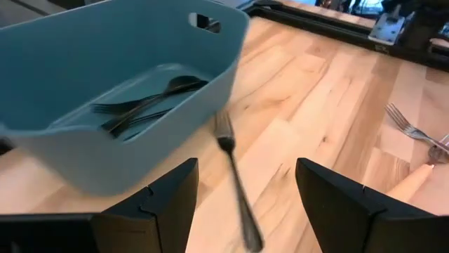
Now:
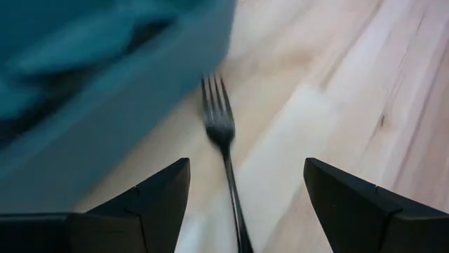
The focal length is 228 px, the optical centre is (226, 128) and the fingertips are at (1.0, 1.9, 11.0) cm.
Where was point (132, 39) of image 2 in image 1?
[168, 88]
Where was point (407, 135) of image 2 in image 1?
[338, 146]
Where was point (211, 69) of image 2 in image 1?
[220, 106]
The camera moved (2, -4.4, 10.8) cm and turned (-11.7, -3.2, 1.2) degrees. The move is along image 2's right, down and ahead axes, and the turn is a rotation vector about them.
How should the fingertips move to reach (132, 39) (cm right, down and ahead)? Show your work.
Same point in image 1: (168, 88)
Lens distortion: small
Corrected for the turn = (168, 88) rotated by (11.7, 3.2, -1.2) degrees = (177, 40)
Disparity in x = 177 - 132 = 45 px
Pixels from centre = 177 - 226 = -49 px
Depth = (focal length * move right - pixels from centre * move ahead) / disparity = (228 * 2 - (-49) * 10.8) / 45 = (456 - (-529.2)) / 45 = 985.2 / 45 = 21.9 cm
Right of the camera ~ -9.2 cm
Down from the camera ~ -8.6 cm
From the fingertips = (right, down, depth) - fingertips = (-9.2, -8.6, 21.9) - (1.0, 1.9, 11.0) = (-10.2, -10.5, 10.9) cm
Would the fingertips close on that exact spot? no
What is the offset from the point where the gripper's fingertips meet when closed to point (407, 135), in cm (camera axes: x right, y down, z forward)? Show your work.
Same point in image 1: (338, 146)
Lens distortion: small
Corrected for the turn = (338, 146) rotated by (11.7, 3.2, -1.2) degrees = (355, 96)
Disparity in x = 355 - 407 = -52 px
Pixels from centre = 355 - 226 = 129 px
Depth = (focal length * move right - pixels from centre * move ahead) / disparity = (228 * 2 - 129 * 10.8) / (-52) = (456 - 1393.2) / (-52) = -937.2 / (-52) = 18.0 cm
Right of the camera ~ 14.5 cm
Down from the camera ~ 0.5 cm
From the fingertips = (right, down, depth) - fingertips = (14.5, 0.5, 18.0) - (1.0, 1.9, 11.0) = (13.5, -1.4, 7.0) cm
Would the fingertips close on that exact spot? no
